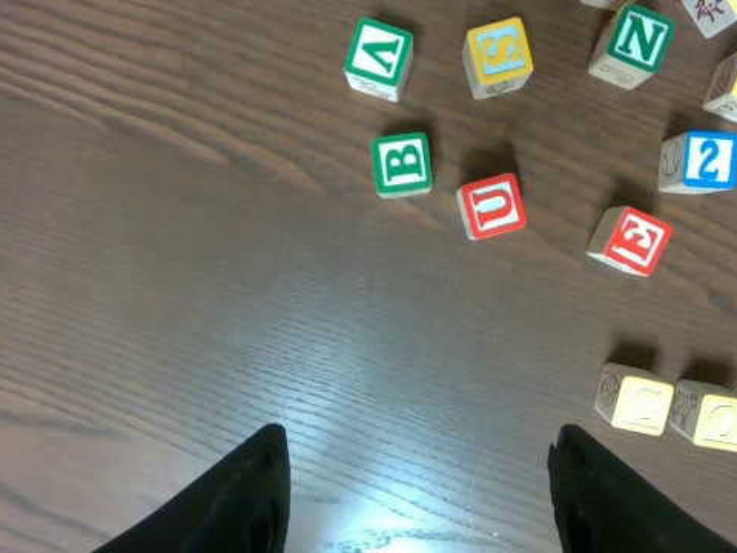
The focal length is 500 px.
the camera and the spot at pixel (564,506) more than 20 cm apart?
No.
How far off is the spot at pixel (516,292) from whoever took this picture? Measure in cm. Tell me briefly.
That's 29.6 cm.
please estimate depth for the spot at pixel (356,43)
Measure in cm. Tell me briefly.
26.5 cm from the camera.
Let me know the depth of the spot at pixel (573,309). Measure in cm. Tell me briefly.
Maybe 29.3 cm.
Let me know whether the spot at pixel (160,186) is farther from the camera than 13 cm.
Yes.
Any idea how far the spot at pixel (234,92) is from the spot at pixel (516,292)? Measure in cm. Tell me briefly.
Close to 20.6 cm.
Can you measure the spot at pixel (564,506) to the spot at pixel (160,186)? Measure in cm. Tell me briefly.
approx 29.3 cm
